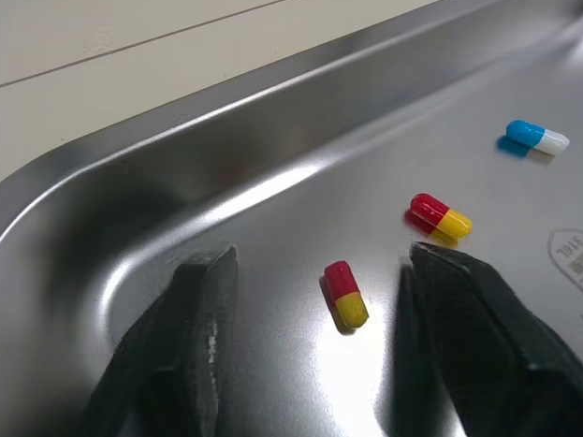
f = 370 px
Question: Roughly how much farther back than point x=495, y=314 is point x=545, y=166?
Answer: 65 millimeters

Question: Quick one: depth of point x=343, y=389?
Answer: 88 millimeters

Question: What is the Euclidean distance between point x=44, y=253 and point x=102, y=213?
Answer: 16 millimeters

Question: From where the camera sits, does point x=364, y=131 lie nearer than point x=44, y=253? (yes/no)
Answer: No

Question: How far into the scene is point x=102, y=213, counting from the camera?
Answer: 98 millimeters

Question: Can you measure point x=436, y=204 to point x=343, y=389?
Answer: 59 millimeters

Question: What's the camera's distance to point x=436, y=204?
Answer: 110 millimeters

